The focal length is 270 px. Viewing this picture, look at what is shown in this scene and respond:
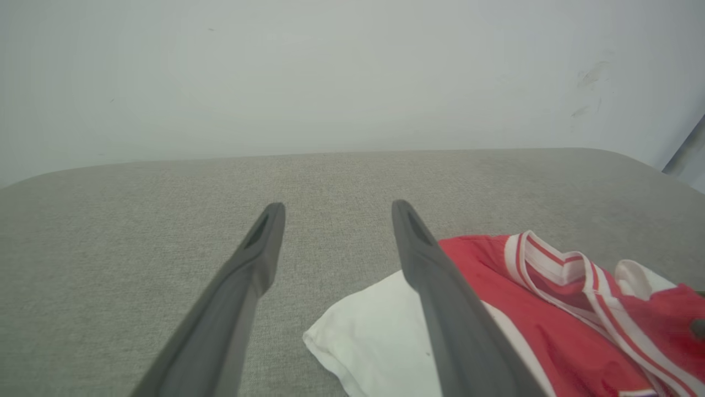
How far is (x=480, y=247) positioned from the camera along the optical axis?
226mm

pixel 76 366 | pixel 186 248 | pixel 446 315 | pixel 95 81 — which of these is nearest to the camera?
pixel 446 315

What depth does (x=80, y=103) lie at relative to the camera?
48.8 centimetres

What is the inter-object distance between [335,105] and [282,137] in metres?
0.14

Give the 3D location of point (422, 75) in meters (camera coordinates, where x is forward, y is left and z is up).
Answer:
(0.566, -0.152, 0.242)

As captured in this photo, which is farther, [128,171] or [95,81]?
[95,81]

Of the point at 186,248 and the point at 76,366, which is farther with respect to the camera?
the point at 186,248

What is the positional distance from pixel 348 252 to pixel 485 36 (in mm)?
551

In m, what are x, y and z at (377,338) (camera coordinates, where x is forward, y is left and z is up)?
(0.183, -0.019, -0.101)

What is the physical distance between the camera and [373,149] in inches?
25.19

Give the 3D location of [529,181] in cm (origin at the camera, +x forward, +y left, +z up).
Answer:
(37.9, -25.5, 1.3)

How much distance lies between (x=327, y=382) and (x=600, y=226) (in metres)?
0.34

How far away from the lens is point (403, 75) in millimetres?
559

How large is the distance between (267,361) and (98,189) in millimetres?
327

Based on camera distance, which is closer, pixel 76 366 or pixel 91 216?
pixel 76 366

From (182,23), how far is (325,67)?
0.26m

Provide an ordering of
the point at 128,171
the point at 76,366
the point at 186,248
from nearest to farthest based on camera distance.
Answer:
the point at 76,366 → the point at 186,248 → the point at 128,171

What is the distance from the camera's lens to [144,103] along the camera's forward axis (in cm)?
50.8

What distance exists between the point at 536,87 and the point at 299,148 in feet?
1.88

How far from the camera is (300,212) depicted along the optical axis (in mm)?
293

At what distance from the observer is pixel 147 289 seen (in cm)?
21.0

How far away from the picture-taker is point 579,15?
0.55m

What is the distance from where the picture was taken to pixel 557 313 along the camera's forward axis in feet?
0.58
